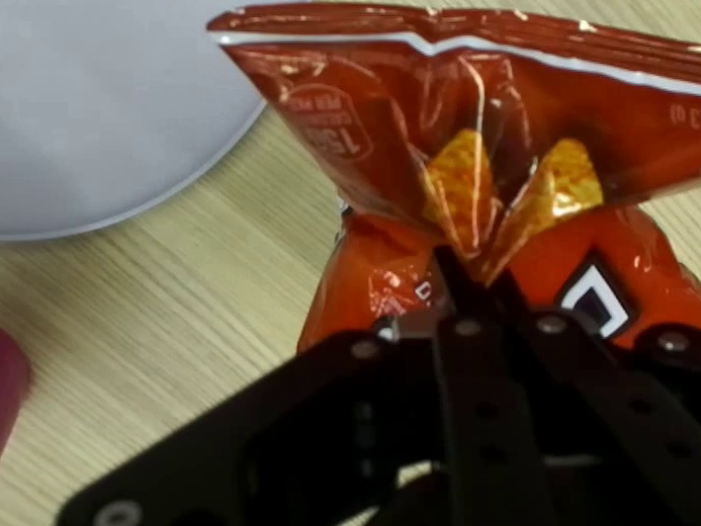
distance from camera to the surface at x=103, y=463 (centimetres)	35.6
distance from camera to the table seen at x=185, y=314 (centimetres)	33.9
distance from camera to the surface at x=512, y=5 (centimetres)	31.6
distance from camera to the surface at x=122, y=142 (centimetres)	31.2
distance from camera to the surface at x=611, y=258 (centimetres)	16.4
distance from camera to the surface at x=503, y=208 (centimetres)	15.1
